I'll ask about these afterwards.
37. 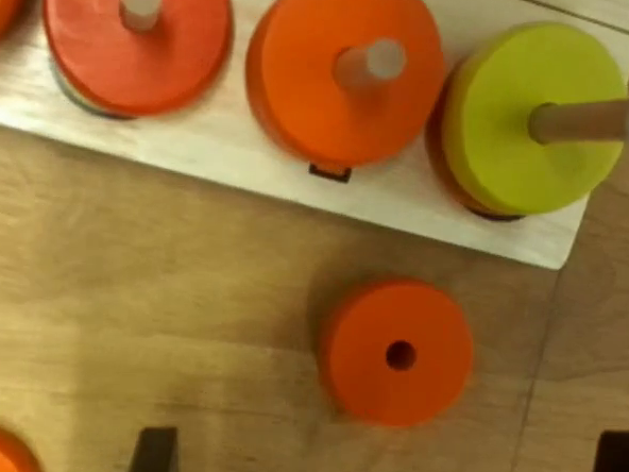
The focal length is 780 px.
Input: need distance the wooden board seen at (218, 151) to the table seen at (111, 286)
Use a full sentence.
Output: The wooden board seen at (218, 151) and the table seen at (111, 286) are 42 mm apart.
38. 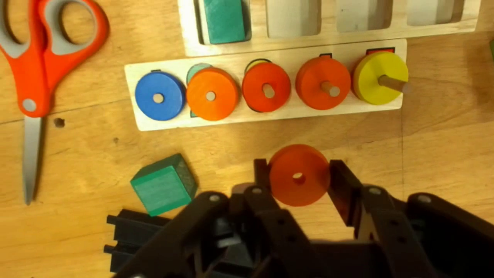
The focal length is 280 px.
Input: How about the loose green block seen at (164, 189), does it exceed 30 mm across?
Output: yes
